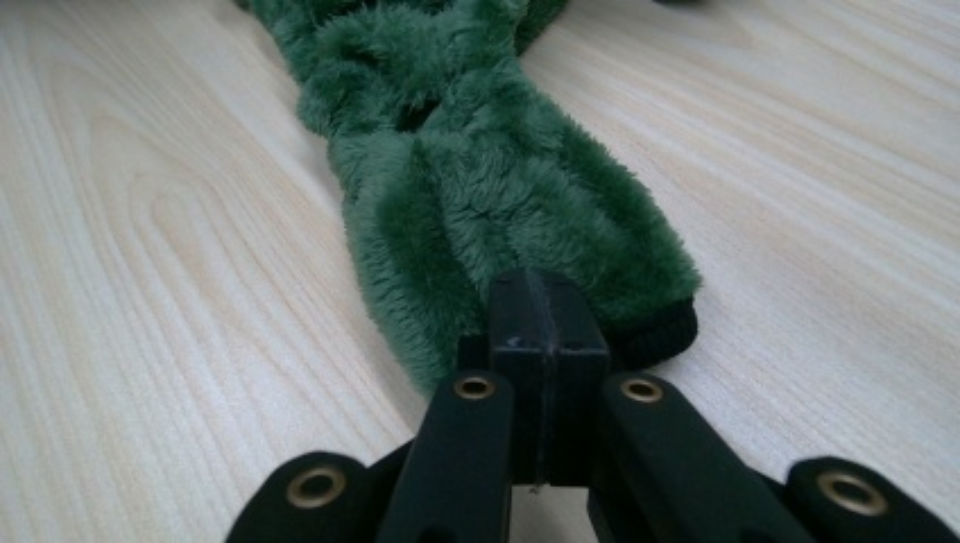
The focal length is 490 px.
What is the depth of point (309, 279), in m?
0.133
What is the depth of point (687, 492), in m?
0.051
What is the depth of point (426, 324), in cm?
9.4
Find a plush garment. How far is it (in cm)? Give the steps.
Pixel: (487, 193)
Opposite edges: (346, 223), (583, 130)
Size in the image = √((583 − 346)² + (223 − 130)²) = 255 px
True size ≈ 5.8 cm
Distance = focal length × true size / size in the image = 490 × 5.8 / 255 = 11.1 cm
